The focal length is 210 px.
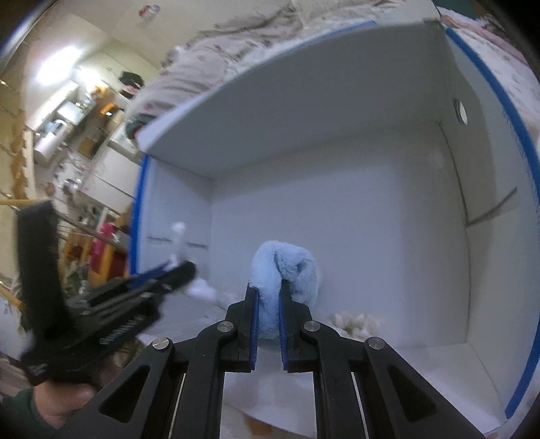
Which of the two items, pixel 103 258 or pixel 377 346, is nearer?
pixel 377 346

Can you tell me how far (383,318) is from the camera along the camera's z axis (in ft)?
0.506

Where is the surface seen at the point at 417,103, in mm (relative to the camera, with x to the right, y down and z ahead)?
(134, -117, 122)

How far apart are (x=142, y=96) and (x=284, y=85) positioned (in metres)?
0.559

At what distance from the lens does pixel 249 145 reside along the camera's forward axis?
0.736ft

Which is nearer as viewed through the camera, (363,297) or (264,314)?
(264,314)

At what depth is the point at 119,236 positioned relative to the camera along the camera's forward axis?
148.3 cm

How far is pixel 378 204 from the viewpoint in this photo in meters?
0.173

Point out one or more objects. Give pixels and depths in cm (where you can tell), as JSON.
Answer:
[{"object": "box", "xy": [337, 101], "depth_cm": 14.6}, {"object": "fluffy light-blue plush", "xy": [290, 266], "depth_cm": 12.2}, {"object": "green sleeve", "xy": [21, 412]}]

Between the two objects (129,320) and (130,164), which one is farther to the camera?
(130,164)

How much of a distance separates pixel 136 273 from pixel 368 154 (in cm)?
28.3

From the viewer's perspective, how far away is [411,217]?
153 millimetres

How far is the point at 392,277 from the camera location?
15.7 cm

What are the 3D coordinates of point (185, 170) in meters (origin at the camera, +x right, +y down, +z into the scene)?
(-0.121, -0.094, 0.277)

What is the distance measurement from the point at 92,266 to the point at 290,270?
6.576 ft

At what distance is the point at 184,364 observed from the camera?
62 millimetres

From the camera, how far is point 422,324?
0.434 feet

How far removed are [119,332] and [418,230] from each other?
0.765 ft
